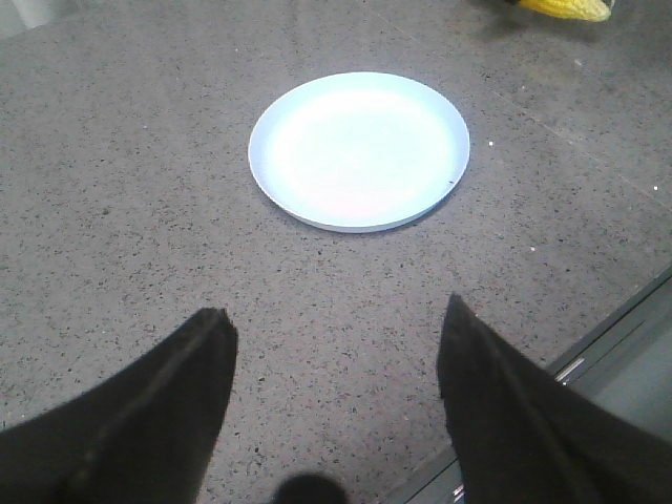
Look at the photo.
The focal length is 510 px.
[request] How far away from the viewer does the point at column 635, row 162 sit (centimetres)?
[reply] 41.8 cm
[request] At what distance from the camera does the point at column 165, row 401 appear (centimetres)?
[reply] 8.4 cm
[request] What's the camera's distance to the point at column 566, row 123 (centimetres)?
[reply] 45.1 cm
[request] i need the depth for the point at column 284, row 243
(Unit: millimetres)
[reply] 392 mm
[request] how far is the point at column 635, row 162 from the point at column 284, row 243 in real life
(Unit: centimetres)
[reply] 28.9 cm
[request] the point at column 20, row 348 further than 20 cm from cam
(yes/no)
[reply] yes
